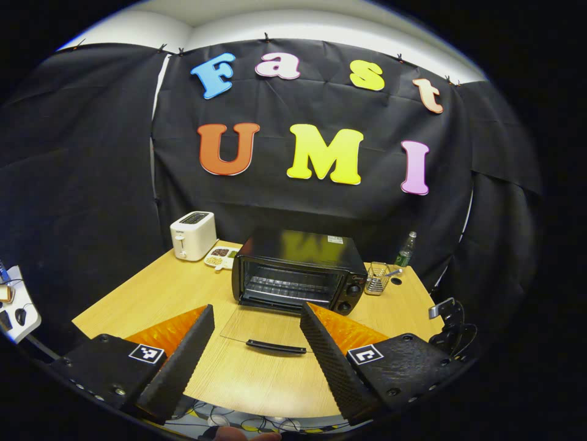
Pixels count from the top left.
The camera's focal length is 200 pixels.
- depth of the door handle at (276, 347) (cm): 34
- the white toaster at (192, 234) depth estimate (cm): 61
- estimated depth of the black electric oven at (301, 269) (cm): 42
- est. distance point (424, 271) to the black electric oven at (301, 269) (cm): 88
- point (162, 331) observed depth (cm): 8
